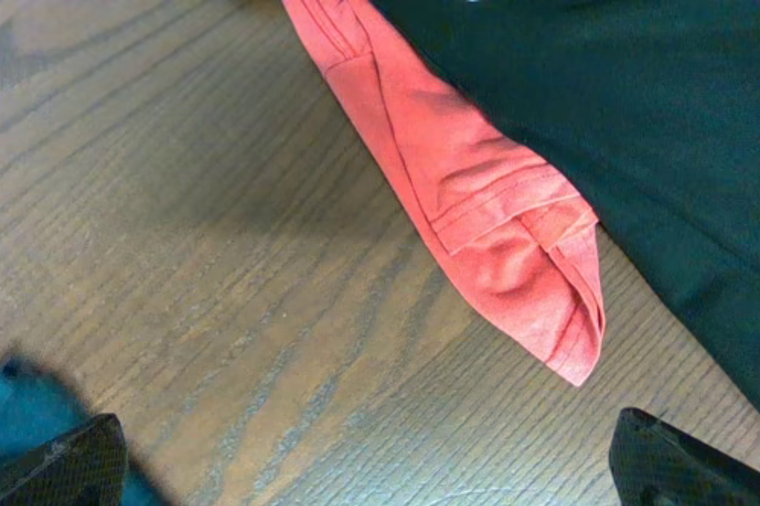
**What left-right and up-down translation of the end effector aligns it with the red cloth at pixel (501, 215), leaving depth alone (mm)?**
58 mm to the right / 5 mm up

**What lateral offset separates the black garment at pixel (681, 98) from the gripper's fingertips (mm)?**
146 mm to the right

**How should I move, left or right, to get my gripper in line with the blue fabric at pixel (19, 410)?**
left

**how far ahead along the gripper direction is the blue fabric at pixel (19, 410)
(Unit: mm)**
approx. 116 mm

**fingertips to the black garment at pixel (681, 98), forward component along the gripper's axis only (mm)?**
approx. 169 mm

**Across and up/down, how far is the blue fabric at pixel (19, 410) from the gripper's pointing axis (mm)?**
169 mm to the left / 90 mm down

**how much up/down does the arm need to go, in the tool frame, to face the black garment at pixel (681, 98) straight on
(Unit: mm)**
50 mm up

